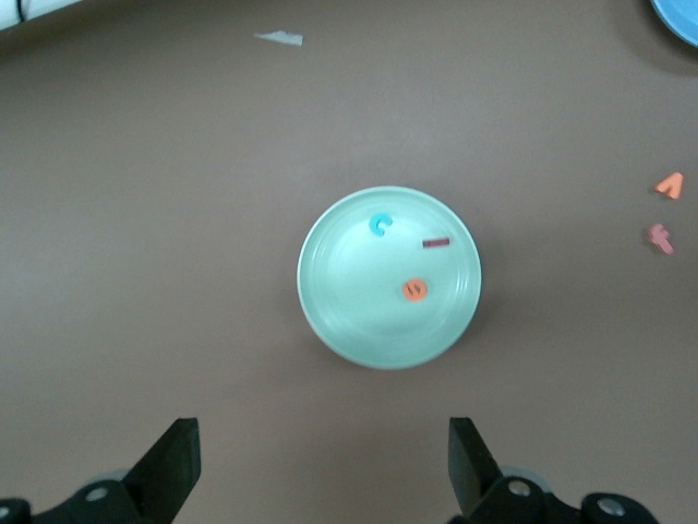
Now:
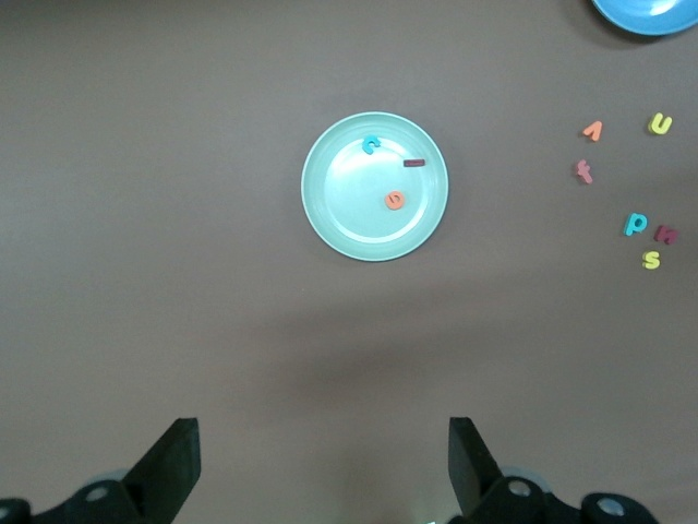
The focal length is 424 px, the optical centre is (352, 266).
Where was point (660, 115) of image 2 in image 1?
out of view
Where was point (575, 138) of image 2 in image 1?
[646, 195]
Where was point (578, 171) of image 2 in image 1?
[653, 239]
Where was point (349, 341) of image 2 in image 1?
[369, 456]
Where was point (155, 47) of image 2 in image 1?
[119, 127]
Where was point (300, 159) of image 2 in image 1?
[295, 246]
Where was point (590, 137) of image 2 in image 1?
[667, 193]
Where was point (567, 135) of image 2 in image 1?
[635, 193]
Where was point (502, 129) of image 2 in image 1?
[546, 192]
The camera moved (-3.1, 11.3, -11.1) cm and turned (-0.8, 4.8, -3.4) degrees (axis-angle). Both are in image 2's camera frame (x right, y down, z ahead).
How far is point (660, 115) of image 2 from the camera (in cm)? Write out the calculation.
Match in image 1: out of view, so can't triangulate
Depth by eye ≈ 56.5 cm
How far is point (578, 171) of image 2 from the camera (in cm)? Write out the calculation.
Match in image 1: (653, 239)
Lens distortion: small
Without the rotation = (653, 239) rotated by (0.8, -4.8, 3.4) degrees = (604, 251)
Parallax in y = 251 − 171 = 80 px
Pixels from centre = 251 − 266 = -15 px
Depth = (focal length × move down − pixels from centre × move ahead) / parallax = (424 × 11.3 − (-15) × (-11.1)) / 80 = (4791.2 − 166.5) / 80 = 4624.7 / 80 = 57.8 cm
